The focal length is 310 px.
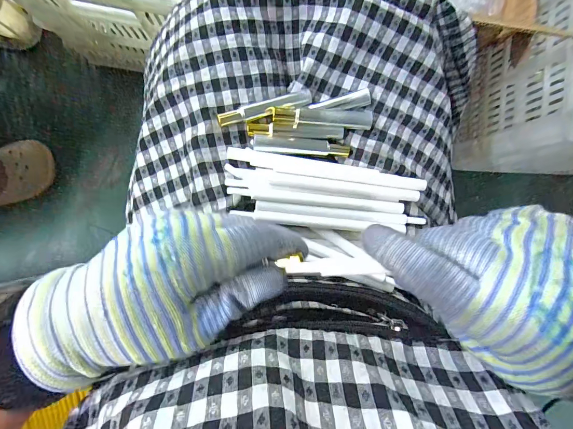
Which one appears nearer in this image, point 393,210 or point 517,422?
point 517,422

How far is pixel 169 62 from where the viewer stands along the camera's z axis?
10.70 inches

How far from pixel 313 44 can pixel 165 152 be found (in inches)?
6.49

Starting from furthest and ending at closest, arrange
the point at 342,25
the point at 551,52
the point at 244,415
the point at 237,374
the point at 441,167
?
the point at 551,52, the point at 441,167, the point at 342,25, the point at 237,374, the point at 244,415

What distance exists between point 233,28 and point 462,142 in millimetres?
541

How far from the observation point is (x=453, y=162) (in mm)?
661

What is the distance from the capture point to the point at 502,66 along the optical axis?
52.4 centimetres

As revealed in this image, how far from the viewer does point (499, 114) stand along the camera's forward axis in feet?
1.725

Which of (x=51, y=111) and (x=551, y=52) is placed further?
(x=51, y=111)

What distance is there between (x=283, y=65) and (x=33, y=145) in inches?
21.82

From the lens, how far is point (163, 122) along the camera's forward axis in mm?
280

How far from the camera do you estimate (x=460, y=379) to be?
174 mm

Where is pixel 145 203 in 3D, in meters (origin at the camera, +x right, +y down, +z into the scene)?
(-0.133, -0.010, 0.290)

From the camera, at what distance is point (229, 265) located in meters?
0.159

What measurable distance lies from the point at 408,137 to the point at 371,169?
49 mm

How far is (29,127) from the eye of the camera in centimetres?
58.4

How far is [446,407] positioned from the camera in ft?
0.519

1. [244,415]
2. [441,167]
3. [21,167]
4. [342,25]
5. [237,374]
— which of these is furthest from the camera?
[21,167]

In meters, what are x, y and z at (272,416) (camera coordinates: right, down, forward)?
(-0.006, 0.087, 0.132)

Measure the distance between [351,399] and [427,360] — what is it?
6.0 centimetres

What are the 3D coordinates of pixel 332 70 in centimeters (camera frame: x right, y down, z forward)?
(4.2, -13.1, 27.9)

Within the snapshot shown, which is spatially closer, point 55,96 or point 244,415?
point 244,415

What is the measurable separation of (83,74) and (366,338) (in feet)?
2.316
